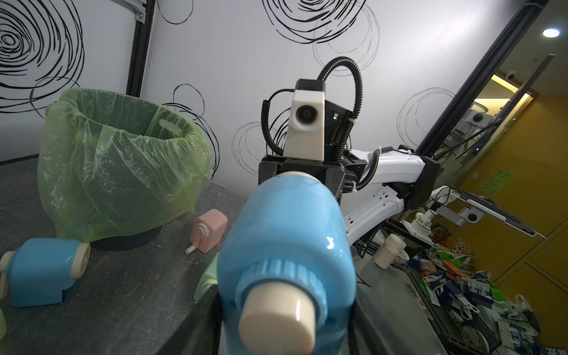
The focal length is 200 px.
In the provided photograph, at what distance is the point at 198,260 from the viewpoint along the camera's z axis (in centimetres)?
46.1

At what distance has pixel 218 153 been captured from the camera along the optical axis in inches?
30.66

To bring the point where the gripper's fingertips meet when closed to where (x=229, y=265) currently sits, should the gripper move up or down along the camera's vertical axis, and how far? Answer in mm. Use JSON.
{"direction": "up", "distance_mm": 20}

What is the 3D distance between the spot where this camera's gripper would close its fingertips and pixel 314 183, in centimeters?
5.4

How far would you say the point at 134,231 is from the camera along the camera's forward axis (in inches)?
13.28

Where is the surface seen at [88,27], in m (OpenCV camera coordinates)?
(-0.510, -0.376, 0.520)

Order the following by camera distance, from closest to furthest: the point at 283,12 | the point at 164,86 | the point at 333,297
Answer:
1. the point at 333,297
2. the point at 283,12
3. the point at 164,86

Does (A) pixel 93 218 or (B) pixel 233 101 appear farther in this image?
(B) pixel 233 101

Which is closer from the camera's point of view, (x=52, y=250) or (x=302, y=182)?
(x=302, y=182)

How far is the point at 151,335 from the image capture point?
0.316 meters

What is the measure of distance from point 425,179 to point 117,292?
63.3 cm

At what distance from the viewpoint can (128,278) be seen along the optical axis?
367 mm

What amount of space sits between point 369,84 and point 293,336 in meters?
0.739

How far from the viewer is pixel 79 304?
30.8cm

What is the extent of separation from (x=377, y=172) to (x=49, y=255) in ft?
1.749

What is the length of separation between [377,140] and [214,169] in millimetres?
627

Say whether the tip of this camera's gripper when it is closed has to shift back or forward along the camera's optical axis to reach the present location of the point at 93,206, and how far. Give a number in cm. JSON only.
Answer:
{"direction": "forward", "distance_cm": 18.2}

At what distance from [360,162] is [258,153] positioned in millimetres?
472

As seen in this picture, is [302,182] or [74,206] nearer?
[302,182]

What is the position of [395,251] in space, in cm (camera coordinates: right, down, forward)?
(43.6, 26.2, 76.5)

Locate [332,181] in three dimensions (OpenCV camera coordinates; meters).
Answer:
(0.055, 0.003, 0.216)

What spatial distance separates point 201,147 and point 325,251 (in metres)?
0.373

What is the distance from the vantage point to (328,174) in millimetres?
218

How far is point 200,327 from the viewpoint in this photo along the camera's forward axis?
0.061 metres

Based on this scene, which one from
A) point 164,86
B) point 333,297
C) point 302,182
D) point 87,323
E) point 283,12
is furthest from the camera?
point 164,86

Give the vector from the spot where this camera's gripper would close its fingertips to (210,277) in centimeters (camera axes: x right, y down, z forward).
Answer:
(-12.9, 11.5, 26.1)

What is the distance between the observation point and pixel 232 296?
3.07 inches
